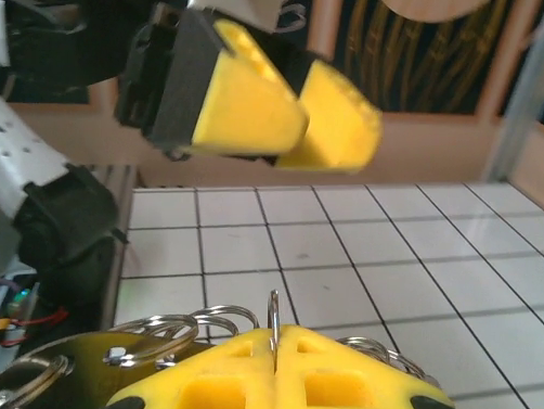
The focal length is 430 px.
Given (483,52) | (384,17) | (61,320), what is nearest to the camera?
(61,320)

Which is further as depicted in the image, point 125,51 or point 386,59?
point 386,59

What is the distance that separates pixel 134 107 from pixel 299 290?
14.84 inches

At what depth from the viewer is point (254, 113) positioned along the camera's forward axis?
148 millimetres

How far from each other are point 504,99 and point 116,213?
0.743 m

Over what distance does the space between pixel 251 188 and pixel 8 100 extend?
0.407 metres

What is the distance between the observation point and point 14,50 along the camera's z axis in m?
0.284

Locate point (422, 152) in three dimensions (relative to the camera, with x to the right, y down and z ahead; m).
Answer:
(0.294, -0.102, 0.840)

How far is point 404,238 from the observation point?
64.6 cm

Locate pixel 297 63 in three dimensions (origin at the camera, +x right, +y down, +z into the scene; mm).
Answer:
(13, -72, 216)

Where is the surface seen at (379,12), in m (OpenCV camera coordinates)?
(0.175, -0.312, 0.687)

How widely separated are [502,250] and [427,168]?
0.855 ft

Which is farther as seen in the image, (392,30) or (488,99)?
(488,99)

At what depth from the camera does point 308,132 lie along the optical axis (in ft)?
0.676

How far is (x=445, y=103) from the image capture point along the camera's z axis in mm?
798

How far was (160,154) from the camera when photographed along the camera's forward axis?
0.745 meters

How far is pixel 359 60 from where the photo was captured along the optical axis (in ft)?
2.373

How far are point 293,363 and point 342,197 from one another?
0.666 meters

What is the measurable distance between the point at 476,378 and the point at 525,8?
624mm

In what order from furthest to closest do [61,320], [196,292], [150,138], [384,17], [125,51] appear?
[384,17], [196,292], [61,320], [125,51], [150,138]

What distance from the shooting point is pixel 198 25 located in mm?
159

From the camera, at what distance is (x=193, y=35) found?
16.1 centimetres
